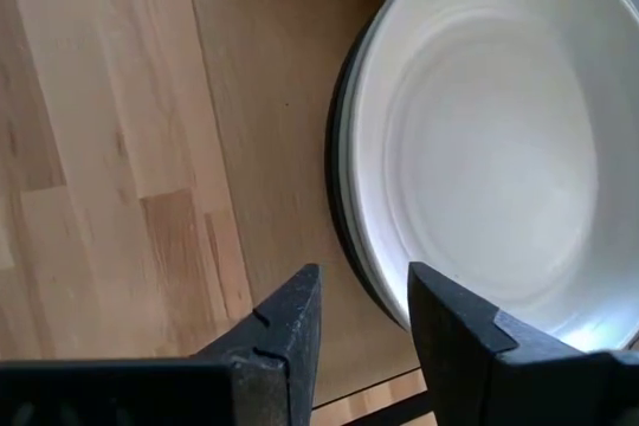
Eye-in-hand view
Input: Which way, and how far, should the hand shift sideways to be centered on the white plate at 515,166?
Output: Right 8.3 centimetres.
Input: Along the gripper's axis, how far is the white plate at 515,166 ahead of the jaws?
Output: 9.5 centimetres.
